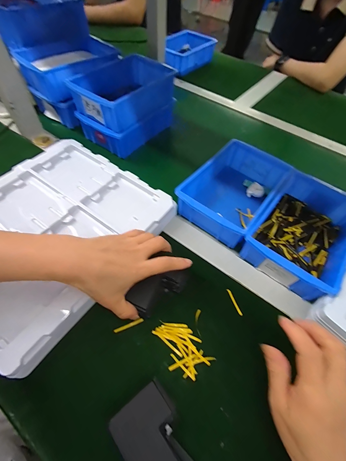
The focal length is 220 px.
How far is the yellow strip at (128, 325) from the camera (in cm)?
30.1
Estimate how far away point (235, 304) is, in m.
0.327
